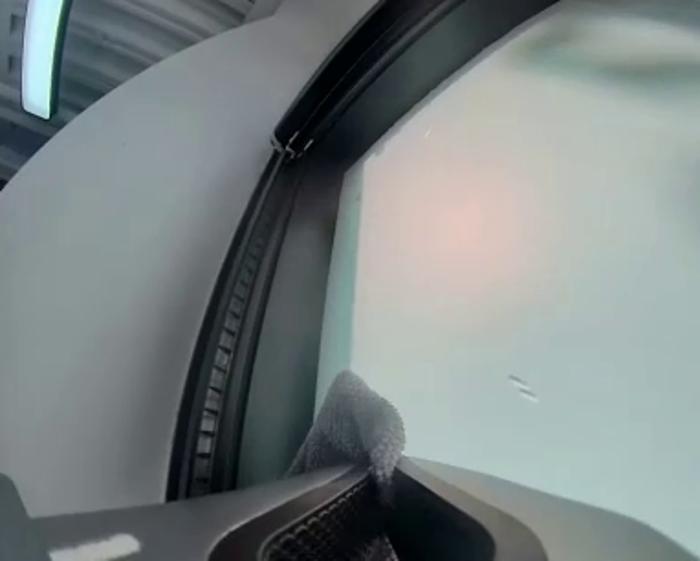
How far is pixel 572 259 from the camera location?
4.09 inches

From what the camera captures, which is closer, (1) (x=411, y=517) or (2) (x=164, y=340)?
(1) (x=411, y=517)

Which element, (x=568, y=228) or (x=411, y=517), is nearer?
(x=411, y=517)

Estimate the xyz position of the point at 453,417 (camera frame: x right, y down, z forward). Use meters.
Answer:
(0.050, 0.067, 0.119)

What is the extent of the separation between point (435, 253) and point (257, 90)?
0.611 metres

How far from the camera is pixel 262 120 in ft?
1.717

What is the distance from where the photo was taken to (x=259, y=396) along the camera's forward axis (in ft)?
0.650

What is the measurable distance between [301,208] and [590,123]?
0.280 metres

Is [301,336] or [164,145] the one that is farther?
[164,145]

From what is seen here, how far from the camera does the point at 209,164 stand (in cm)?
39.3

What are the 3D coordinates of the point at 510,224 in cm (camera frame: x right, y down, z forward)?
(8.9, -3.5, 14.2)

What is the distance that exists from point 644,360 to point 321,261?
0.280 meters

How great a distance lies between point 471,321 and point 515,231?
0.185ft

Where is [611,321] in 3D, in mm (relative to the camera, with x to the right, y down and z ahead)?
(102, 12, 80)

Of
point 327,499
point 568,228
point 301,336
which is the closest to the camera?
point 327,499

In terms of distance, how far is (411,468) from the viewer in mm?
79

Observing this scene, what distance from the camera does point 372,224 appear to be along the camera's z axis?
273 mm

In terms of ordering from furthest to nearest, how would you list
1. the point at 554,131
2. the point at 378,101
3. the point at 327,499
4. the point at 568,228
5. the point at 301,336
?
the point at 378,101 → the point at 301,336 → the point at 554,131 → the point at 568,228 → the point at 327,499

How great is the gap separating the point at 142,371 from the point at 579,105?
1.324 ft

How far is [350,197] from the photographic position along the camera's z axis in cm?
35.1

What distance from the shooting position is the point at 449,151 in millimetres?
223

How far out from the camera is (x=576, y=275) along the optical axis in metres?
0.099

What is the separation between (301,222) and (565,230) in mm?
258
